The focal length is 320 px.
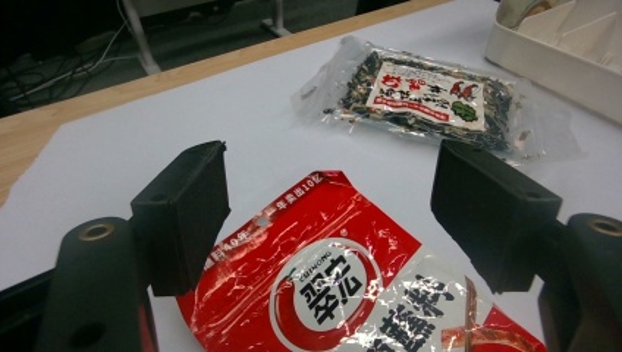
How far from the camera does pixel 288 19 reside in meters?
2.05

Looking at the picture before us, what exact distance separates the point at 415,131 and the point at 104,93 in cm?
36.4

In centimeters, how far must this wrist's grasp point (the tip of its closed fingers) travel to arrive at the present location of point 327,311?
13.5

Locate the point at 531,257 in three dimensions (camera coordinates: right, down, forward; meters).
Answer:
(0.054, 0.020, 0.077)

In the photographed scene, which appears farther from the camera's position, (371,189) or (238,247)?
(371,189)

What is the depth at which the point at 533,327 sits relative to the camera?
0.674ft

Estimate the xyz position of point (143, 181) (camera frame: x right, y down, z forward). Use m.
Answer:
(-0.145, 0.004, 0.273)

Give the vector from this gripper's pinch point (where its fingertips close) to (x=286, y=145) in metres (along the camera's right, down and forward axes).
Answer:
(-0.028, -0.025, 0.202)

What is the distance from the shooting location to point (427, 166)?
0.30m

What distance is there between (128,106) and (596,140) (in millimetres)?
501

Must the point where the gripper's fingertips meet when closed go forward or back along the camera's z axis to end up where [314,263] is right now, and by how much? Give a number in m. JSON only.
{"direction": "forward", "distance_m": 0.114}

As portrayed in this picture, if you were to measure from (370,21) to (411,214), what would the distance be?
0.40 metres

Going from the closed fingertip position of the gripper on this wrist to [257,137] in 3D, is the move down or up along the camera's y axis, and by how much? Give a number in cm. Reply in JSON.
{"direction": "up", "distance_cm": 3.5}

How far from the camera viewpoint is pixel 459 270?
0.23 meters

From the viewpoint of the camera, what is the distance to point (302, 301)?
206 mm

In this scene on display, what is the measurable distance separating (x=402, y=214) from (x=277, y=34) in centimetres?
184.6

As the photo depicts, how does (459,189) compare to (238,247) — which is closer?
(459,189)

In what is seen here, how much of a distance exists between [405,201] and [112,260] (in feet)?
0.79

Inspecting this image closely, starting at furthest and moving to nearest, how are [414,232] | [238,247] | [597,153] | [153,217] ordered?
[597,153] → [414,232] → [238,247] → [153,217]

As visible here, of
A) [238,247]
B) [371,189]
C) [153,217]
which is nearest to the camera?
[153,217]

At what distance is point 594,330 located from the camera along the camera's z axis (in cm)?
5.4

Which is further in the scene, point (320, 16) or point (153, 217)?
point (320, 16)

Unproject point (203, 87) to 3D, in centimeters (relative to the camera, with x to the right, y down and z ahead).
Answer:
(-12.5, -10.4, 37.0)

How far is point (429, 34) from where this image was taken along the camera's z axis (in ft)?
1.60

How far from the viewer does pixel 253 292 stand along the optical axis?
20.3 centimetres

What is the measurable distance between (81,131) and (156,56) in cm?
160.2

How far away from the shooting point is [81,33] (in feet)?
5.49
